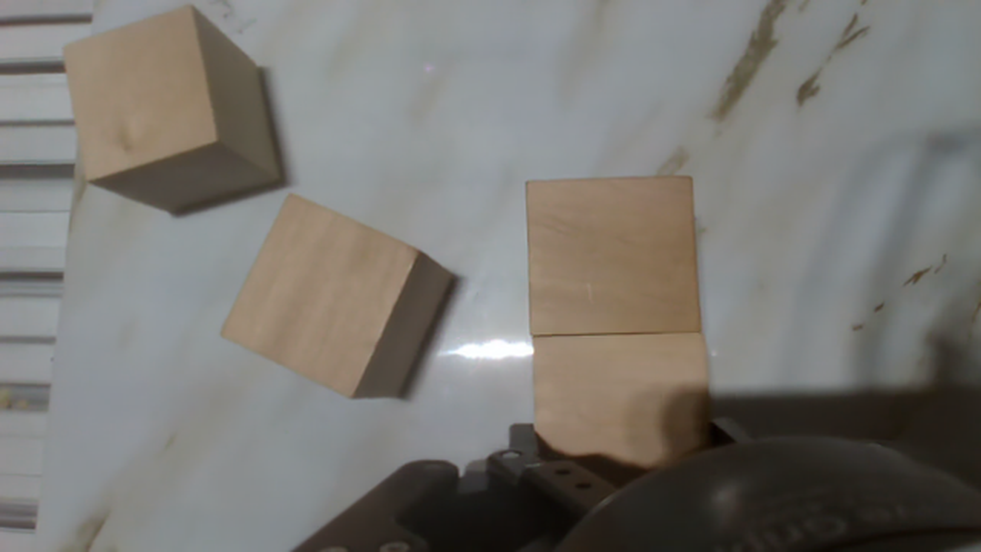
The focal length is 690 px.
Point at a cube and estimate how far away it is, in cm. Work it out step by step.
Location: (610, 224)
Opposite edges: (530, 258), (695, 254)
Size in the image = √((695 − 530)² + (258 − 254)²) = 165 px
True size ≈ 4.8 cm
Depth = focal length × true size ÷ size in the image = 690 × 4.8 ÷ 165 = 20.1 cm
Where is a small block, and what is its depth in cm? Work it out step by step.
Location: (621, 384)
Opposite edges: (536, 403), (707, 399)
Size in the image = √((707 − 536)² + (403 − 399)²) = 171 px
True size ≈ 4.9 cm
Depth = focal length × true size ÷ size in the image = 690 × 4.9 ÷ 171 = 19.8 cm
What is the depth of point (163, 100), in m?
0.23
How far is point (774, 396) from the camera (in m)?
0.24
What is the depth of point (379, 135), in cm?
27.2
